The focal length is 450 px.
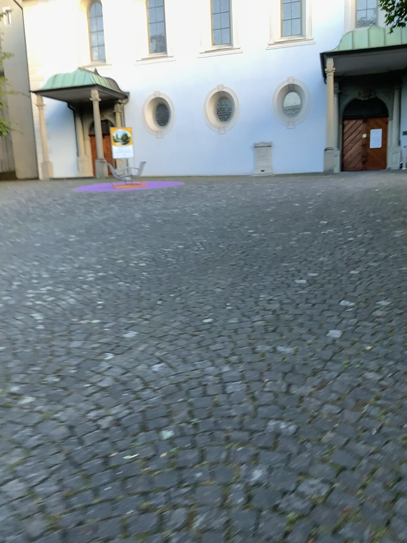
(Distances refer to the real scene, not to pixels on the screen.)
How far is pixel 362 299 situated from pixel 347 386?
132 centimetres

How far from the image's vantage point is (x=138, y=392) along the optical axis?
234 cm

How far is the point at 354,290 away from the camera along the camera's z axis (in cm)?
367

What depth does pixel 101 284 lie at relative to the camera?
4.38 metres

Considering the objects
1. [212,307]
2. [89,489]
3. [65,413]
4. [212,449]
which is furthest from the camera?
[212,307]

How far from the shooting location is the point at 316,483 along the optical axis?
1.64 meters

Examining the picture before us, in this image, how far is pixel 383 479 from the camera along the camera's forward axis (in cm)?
164

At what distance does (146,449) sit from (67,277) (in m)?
3.10

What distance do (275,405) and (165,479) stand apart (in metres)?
0.68

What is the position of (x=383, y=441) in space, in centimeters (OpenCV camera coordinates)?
(74, 71, 185)

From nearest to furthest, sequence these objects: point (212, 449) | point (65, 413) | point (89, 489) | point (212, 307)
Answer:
1. point (89, 489)
2. point (212, 449)
3. point (65, 413)
4. point (212, 307)

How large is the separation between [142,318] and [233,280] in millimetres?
1167

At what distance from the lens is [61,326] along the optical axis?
3293 mm

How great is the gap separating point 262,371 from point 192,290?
5.38ft

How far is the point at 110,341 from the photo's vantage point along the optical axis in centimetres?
300

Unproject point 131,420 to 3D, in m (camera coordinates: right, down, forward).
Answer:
(-0.33, 0.71, 2.09)

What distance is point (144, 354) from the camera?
2.79m

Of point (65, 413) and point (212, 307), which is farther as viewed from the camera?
point (212, 307)

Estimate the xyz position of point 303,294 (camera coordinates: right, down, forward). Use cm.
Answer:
(82, 24, 371)

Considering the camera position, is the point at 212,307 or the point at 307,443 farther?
the point at 212,307

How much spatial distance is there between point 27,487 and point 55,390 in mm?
734

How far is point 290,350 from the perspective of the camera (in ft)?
8.96

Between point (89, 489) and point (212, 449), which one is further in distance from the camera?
point (212, 449)
